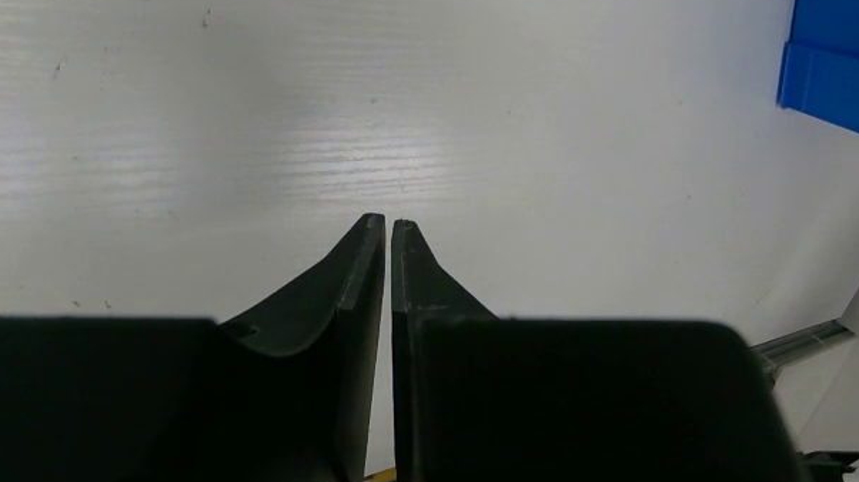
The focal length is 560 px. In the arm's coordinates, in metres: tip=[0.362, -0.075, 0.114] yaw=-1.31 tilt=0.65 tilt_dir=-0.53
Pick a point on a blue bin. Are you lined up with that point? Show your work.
Blue bin: pixel (822, 81)
Spot straight below the gripper: (277, 112)
Error right in the picture ≈ 0.353 m
Error up in the picture ≈ -0.027 m (measured parallel to the ground, though from here the point appears above the landing spot)
Picture right, in the arm's axes = (cos(yaw), sin(yaw)) = (cos(-1.31), sin(-1.31)) = (0.258, -0.966)
Picture up, in the arm's axes = (-sin(yaw), cos(yaw)) = (0.966, 0.258)
Move = error right × picture right + error up × picture up = 0.353 × (0.258, -0.966) + (-0.027) × (0.966, 0.258) = (0.065, -0.348) m
New position = tip + move = (0.362, -0.075) + (0.065, -0.348) = (0.427, -0.423) m
Distance to move = √(0.065² + (-0.348)²) = 0.354 m
Lined up (within 0.02 m)? 0.354 ≥ 0.02, so no
